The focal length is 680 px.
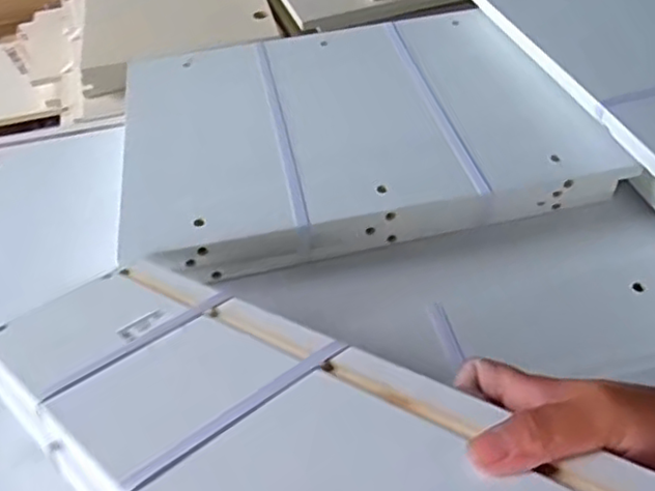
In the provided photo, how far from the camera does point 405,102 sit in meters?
0.827

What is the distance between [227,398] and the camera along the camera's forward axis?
0.508 metres

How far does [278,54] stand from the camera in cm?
91.6

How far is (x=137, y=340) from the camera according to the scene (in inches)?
19.78

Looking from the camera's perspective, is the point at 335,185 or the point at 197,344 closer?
the point at 197,344

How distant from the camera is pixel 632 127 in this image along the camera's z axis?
0.669 meters

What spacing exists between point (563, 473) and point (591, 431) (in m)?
0.022

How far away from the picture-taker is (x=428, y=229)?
72.9 cm

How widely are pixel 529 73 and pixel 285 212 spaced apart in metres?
0.359

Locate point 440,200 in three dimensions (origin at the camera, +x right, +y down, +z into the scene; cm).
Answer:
(11.6, -4.8, 69.7)

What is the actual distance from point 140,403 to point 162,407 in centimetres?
1.6

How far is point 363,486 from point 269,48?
71.1cm

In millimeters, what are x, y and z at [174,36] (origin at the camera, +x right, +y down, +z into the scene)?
(-311, -428, 1364)

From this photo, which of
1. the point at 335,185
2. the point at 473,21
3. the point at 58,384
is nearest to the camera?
the point at 58,384

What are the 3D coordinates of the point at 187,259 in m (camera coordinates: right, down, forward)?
(-0.143, 0.012, 0.705)

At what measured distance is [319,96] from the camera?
85.0 centimetres

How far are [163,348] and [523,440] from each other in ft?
0.913

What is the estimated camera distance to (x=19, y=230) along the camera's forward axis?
0.809 meters

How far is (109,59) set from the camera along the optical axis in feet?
4.360

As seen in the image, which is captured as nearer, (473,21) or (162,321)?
(162,321)

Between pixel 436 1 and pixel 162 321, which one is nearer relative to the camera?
pixel 162 321

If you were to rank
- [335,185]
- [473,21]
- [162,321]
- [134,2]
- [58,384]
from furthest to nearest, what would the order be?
[134,2] > [473,21] > [335,185] > [162,321] > [58,384]

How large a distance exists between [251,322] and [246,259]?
0.216 metres
